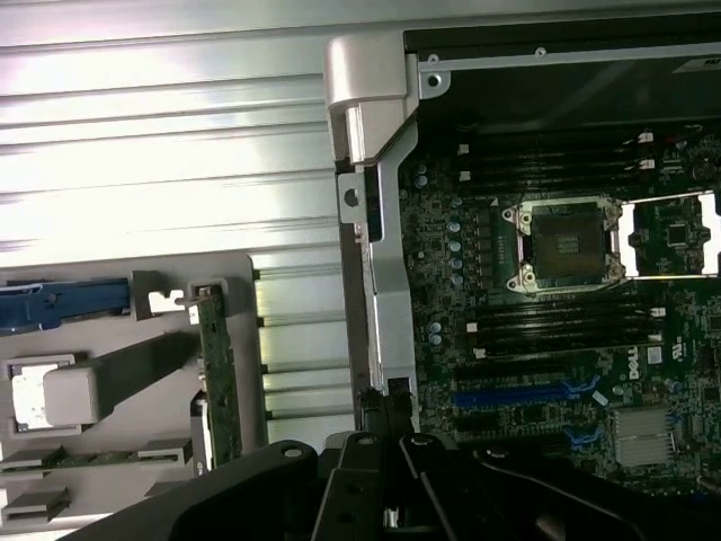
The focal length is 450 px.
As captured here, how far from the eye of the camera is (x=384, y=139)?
0.205 meters

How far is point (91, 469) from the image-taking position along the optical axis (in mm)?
368

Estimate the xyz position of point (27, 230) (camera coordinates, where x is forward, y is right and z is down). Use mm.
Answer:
(369, -280, -38)

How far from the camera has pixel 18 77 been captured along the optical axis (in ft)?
1.199

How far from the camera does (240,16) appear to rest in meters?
0.362

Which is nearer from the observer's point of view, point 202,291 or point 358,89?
point 358,89

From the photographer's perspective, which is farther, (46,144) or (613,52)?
(46,144)

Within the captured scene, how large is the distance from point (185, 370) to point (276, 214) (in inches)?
5.91

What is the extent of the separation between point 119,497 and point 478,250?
36.1cm

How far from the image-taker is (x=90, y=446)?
0.366 metres

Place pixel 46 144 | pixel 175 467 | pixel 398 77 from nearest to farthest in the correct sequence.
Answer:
pixel 398 77, pixel 175 467, pixel 46 144

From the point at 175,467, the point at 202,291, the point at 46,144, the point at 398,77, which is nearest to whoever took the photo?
the point at 398,77

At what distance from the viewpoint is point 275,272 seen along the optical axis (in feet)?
1.220

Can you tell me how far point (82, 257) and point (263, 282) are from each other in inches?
6.05

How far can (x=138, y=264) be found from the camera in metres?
0.367

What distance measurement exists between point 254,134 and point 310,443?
0.264 metres

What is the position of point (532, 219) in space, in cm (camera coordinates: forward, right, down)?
(35.3, 13.8, -4.5)

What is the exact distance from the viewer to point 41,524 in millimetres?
375

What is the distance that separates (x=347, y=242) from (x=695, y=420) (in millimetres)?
322

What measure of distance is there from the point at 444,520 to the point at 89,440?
389 millimetres

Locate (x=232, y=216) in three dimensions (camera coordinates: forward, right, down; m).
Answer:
(0.370, -0.106, -0.049)

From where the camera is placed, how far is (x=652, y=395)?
36.1 centimetres

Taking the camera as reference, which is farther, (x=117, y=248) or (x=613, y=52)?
(x=117, y=248)
